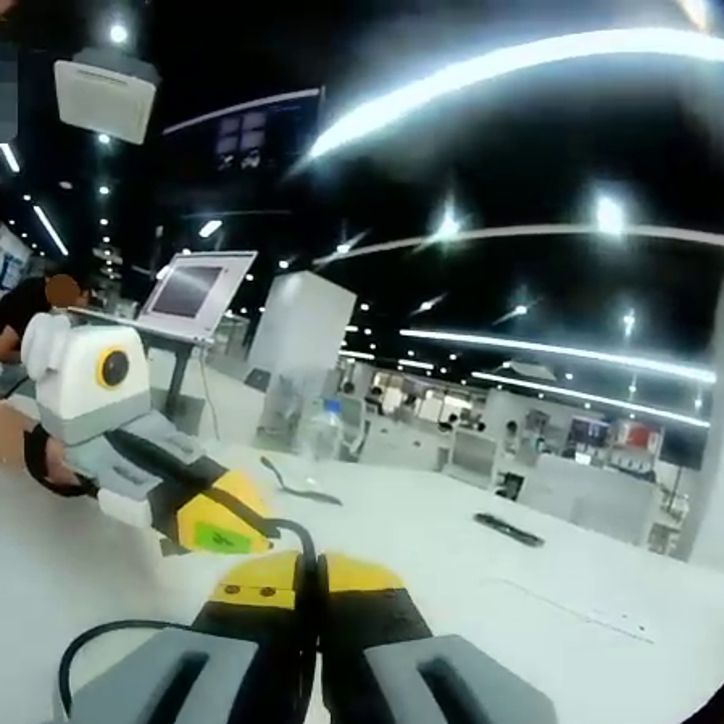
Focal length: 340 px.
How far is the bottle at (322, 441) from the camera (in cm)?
60.7
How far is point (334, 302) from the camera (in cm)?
525.5
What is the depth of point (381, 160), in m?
2.441
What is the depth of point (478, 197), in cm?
241.5
